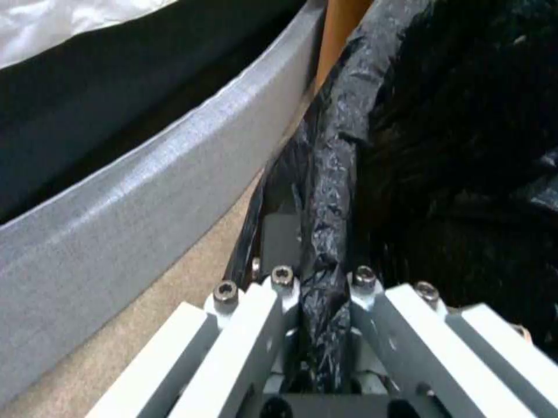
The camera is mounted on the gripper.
**Question:** Answer this for the image: the spot at x=465, y=241 closer to the camera than the spot at x=37, y=252? Format: JSON
**Answer:** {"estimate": true}

**Question:** Which is nearer in depth, the spot at x=162, y=212 or the spot at x=536, y=298? Format: JSON
**Answer:** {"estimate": "spot at x=536, y=298"}

**Question:** How much distance separates the camera from the spot at x=434, y=274? I need it in centimetres. Format: JSON
**Answer:** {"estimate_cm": 22.9}

**Question:** The spot at x=143, y=331 is how far from the camera? I need it in centimetres. Format: JSON
**Answer:** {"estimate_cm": 44.6}

**Question:** How far away does the spot at x=515, y=271 sit from the point where this was shot? I need it in centimetres. Format: JSON
**Answer:** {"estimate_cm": 19.9}

**Question:** How far apart are the spot at x=143, y=331 and the spot at x=515, y=271 in real space, point to point? I need it in centimetres. Format: JSON
**Answer:** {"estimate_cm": 46.8}

**Question:** What is the distance between the spot at x=37, y=252 and the spot at x=536, y=298, measured point to point? I need it in centimetres. Format: JSON
**Answer:** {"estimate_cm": 45.6}

